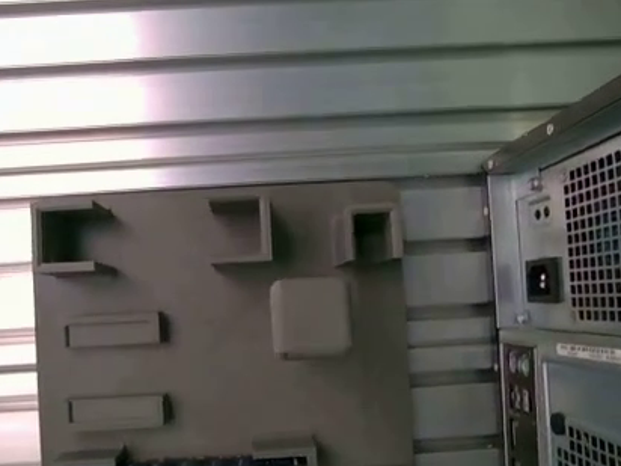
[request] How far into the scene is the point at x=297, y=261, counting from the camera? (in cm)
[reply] 35.5 centimeters
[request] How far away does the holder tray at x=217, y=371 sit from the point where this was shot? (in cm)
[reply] 34.2 centimeters
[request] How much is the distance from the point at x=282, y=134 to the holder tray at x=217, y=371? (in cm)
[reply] 14.8 centimeters
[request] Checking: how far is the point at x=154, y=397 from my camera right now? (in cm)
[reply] 32.5 centimeters
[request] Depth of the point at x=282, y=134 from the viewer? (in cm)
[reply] 36.9 centimeters
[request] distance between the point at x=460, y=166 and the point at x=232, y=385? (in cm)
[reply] 19.1 centimeters
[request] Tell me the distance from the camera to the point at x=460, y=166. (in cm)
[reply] 37.7 centimeters
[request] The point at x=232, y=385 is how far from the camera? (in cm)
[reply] 34.2 centimeters
